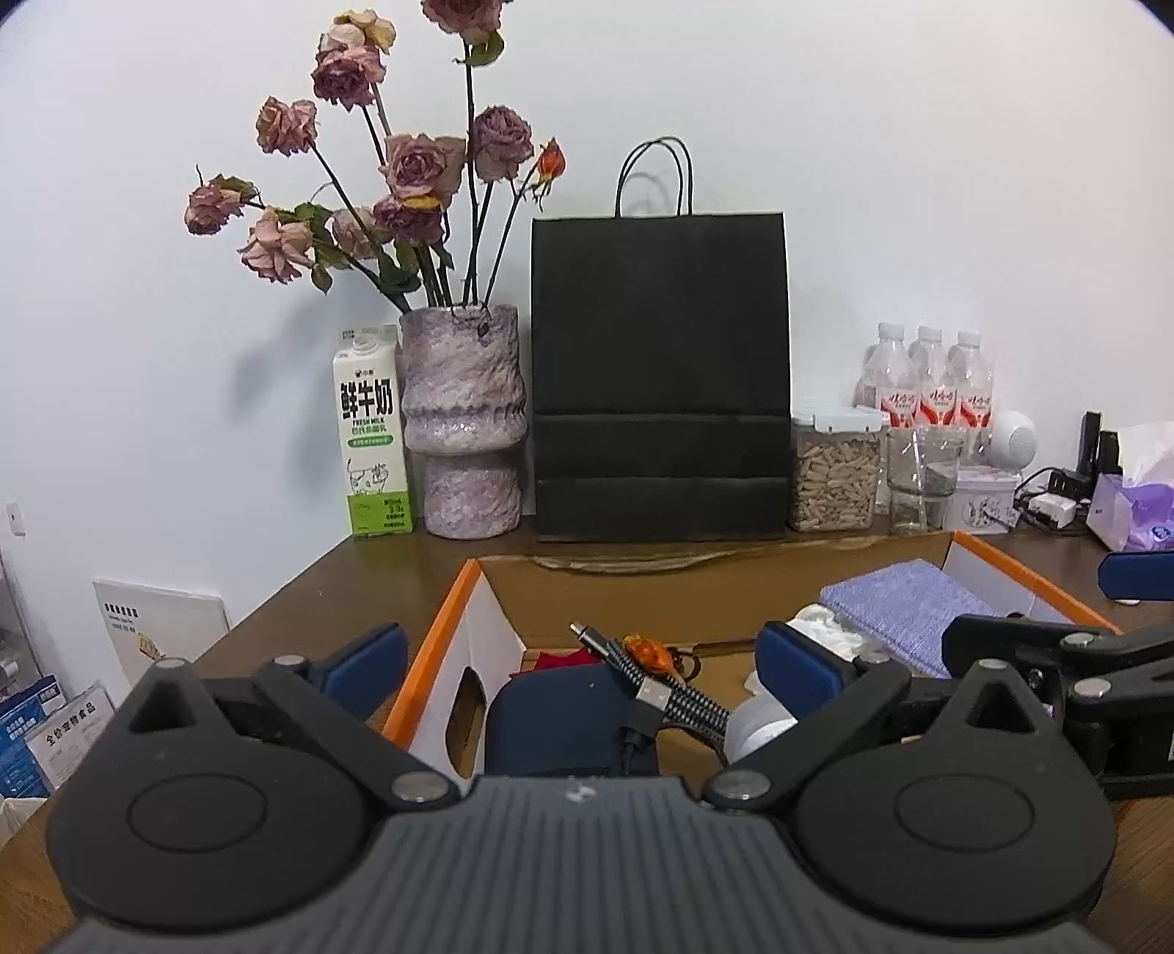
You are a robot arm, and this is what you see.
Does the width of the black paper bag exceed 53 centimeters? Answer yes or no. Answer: no
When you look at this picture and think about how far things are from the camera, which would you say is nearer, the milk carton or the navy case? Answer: navy case
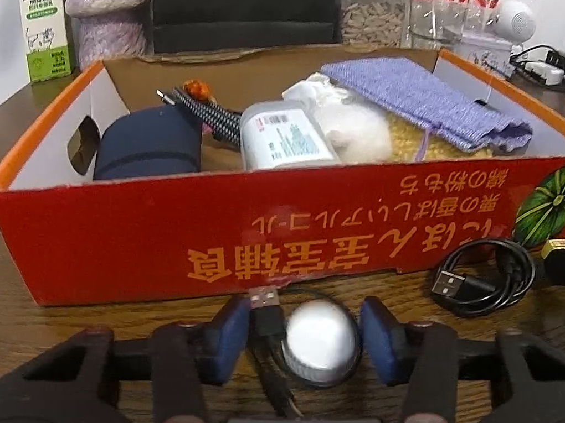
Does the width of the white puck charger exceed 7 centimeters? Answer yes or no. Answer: no
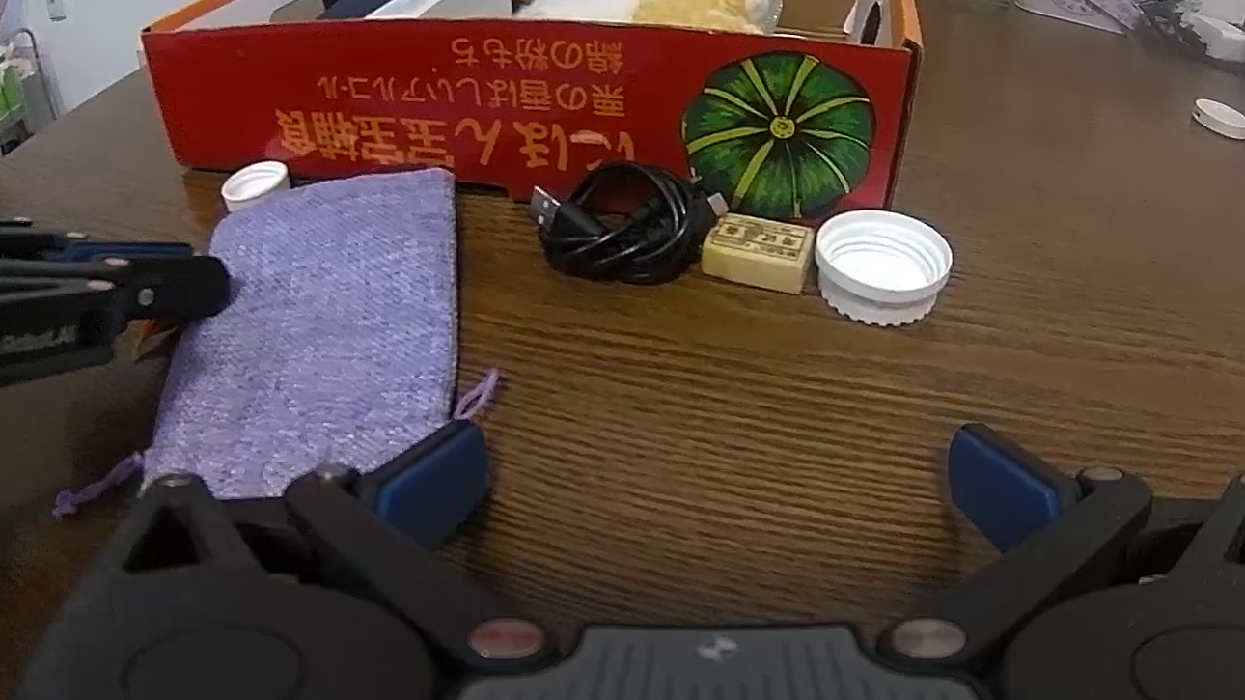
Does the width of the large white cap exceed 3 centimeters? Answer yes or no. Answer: yes
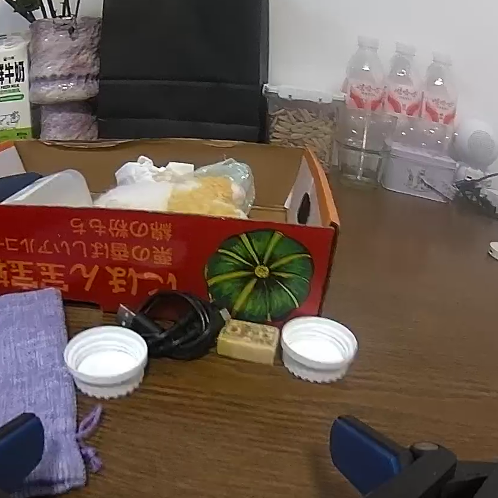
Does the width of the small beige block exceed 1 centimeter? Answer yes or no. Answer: yes
